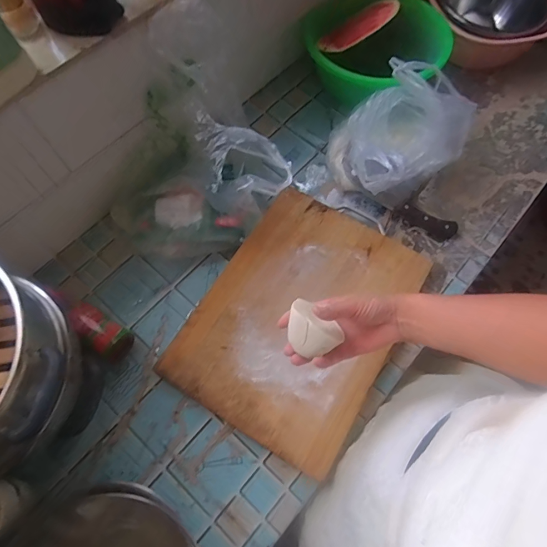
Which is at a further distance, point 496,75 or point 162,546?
point 496,75

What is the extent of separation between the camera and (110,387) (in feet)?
1.976

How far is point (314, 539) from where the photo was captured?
50.9 cm

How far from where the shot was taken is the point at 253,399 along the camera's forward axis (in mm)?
572

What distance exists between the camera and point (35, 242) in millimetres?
664

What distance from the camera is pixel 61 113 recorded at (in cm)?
52.8

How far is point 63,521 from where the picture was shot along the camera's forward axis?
518mm

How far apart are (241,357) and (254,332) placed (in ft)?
0.140

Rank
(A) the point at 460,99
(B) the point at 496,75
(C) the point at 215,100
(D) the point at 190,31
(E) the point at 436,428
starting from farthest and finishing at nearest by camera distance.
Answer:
(B) the point at 496,75 > (A) the point at 460,99 > (C) the point at 215,100 > (D) the point at 190,31 > (E) the point at 436,428

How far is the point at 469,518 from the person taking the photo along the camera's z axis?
211 mm

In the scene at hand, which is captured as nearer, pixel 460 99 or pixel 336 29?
pixel 460 99

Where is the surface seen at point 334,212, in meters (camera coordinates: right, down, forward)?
(0.109, -0.109, 0.696)

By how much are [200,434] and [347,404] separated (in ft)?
0.738

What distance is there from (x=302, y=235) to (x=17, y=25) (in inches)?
18.91

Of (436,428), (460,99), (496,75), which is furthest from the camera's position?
(496,75)

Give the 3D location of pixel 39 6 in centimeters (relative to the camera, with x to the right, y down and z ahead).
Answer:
(-28.6, -32.6, 48.2)

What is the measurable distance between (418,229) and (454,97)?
22.3 cm

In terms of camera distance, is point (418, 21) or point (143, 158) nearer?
point (143, 158)

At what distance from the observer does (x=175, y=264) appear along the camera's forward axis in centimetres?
67.9

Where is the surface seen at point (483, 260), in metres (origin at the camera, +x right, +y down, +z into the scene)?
(0.376, -0.023, 0.688)

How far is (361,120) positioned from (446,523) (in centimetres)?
61.3

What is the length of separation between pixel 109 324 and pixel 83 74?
0.349 meters

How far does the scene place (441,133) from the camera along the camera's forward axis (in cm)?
66.0
